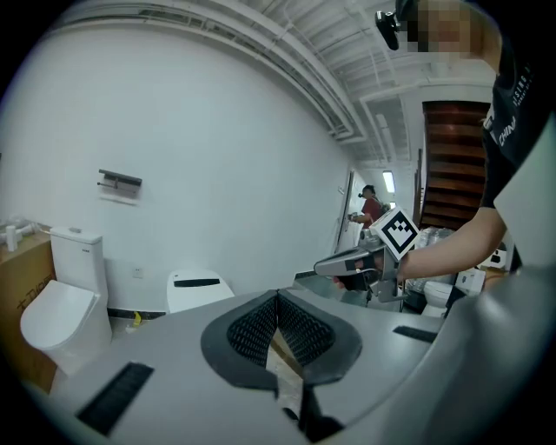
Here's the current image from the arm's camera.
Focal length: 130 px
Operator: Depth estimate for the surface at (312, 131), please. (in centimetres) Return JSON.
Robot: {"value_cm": 148.4}
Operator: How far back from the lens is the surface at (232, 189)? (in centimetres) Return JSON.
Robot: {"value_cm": 100.7}
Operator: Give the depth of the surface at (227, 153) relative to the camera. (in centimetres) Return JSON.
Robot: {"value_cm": 93.2}
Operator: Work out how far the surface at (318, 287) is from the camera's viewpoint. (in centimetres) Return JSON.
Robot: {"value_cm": 154.5}
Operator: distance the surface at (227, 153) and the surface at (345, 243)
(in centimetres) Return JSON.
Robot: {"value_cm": 238.6}
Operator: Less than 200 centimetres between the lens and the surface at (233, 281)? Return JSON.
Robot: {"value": true}
